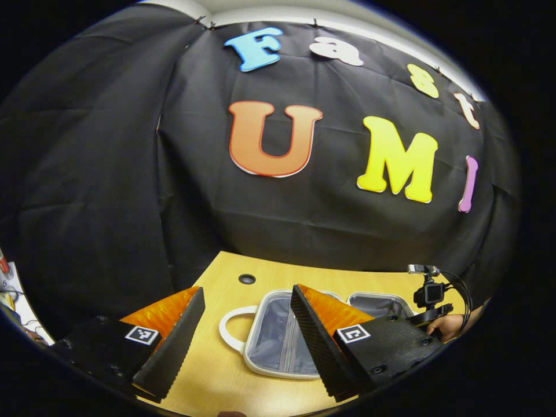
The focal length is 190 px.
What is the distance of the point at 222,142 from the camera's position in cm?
55.5

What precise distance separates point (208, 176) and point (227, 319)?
0.483m

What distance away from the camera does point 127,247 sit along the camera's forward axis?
0.472 m

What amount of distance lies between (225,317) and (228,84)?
0.809m

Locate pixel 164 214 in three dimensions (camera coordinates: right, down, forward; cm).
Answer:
(-41.0, 2.1, 58.1)

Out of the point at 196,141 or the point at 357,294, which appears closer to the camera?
the point at 357,294

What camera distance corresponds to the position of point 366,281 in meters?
0.571

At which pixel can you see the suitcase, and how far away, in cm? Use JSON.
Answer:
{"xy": [281, 341], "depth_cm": 26.8}

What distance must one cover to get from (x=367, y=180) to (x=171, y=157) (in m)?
0.669

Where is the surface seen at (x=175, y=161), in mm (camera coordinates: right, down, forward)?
(-346, -187, 550)

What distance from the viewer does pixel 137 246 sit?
50.7 centimetres

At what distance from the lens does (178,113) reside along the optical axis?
50.5 centimetres

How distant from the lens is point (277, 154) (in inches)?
21.91

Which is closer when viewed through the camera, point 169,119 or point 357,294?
point 357,294

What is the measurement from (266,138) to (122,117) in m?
0.489

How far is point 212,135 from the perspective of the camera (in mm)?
544

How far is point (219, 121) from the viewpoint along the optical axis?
21.22 inches

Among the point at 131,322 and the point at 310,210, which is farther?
the point at 310,210
